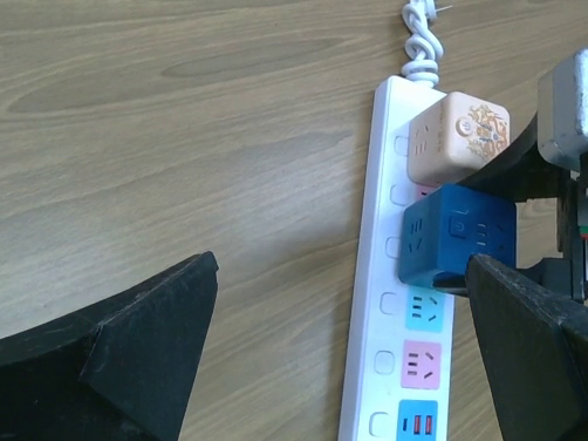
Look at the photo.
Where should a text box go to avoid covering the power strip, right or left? left
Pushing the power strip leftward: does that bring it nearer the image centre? yes
